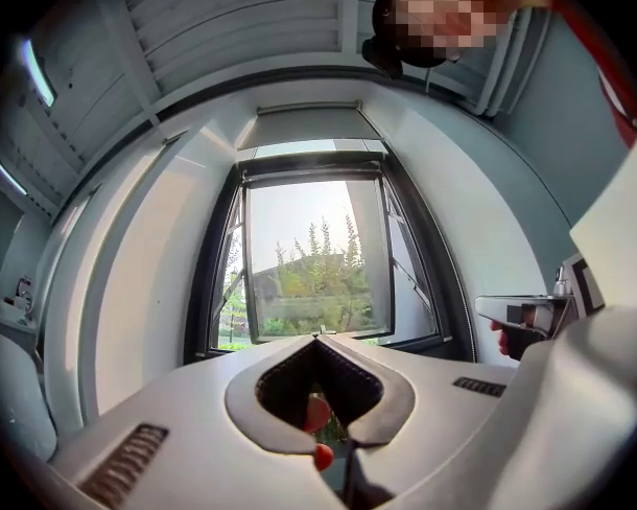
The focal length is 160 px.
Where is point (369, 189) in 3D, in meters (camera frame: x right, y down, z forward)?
(0.256, -0.332, 0.751)

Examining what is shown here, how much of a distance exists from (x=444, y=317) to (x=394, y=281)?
0.33 meters

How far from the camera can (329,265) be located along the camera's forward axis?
72.2 cm

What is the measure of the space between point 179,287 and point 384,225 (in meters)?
0.80

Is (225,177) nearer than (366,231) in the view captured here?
Yes

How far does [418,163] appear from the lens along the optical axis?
49.1cm

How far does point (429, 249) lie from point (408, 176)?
322mm

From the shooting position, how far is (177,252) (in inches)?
12.96

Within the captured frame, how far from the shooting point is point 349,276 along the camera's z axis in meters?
0.72

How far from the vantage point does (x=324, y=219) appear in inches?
29.04

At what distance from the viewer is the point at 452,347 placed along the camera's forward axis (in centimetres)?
31.5

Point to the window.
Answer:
[315,250]

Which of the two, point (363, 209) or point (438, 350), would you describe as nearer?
point (438, 350)

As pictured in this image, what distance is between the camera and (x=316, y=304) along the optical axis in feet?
2.33

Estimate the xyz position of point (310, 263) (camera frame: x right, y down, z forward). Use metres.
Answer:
(-0.036, 0.041, 0.721)

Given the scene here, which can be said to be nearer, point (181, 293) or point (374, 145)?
point (181, 293)

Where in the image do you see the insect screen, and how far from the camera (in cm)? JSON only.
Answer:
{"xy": [305, 126], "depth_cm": 76.1}

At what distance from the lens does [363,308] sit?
2.321ft

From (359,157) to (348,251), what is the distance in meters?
0.45
